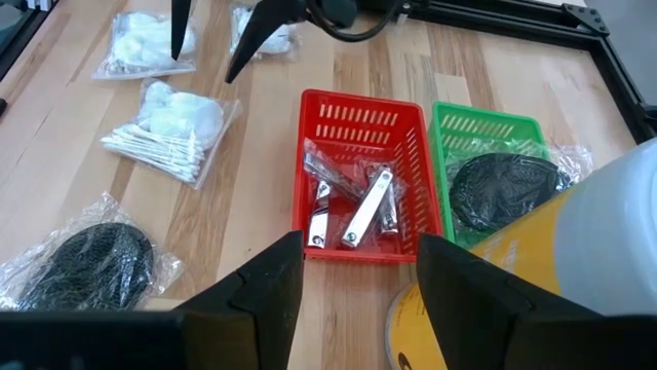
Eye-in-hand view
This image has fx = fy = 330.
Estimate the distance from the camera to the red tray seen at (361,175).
33 centimetres
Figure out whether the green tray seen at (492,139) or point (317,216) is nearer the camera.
point (317,216)
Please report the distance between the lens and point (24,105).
31 centimetres
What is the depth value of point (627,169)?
10 centimetres
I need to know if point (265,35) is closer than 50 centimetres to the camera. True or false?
true
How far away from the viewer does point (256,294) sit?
6 centimetres
